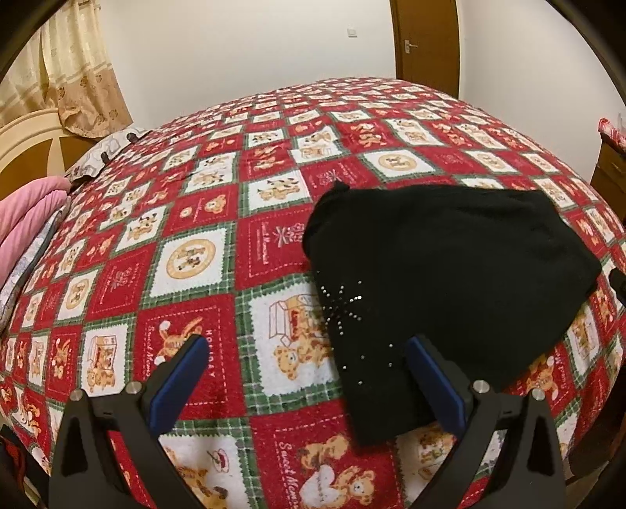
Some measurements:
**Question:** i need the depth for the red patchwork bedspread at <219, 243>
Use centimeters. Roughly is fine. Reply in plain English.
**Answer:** Looking through the camera, the red patchwork bedspread at <219, 243> is about 23 cm away.

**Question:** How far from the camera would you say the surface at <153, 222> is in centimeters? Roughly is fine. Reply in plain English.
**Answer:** Seen from the camera, the surface at <153, 222> lies at a depth of 27 cm.

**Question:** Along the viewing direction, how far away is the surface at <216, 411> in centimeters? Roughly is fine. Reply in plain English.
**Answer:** Seen from the camera, the surface at <216, 411> lies at a depth of 13 cm.

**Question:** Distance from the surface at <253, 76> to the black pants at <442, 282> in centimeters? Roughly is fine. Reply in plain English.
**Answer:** The direct distance between the black pants at <442, 282> and the surface at <253, 76> works out to 229 cm.

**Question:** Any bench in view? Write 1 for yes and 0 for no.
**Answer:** 0

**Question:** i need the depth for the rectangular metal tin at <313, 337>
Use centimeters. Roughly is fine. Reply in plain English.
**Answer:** I can't answer that: there isn't a rectangular metal tin in the photo.

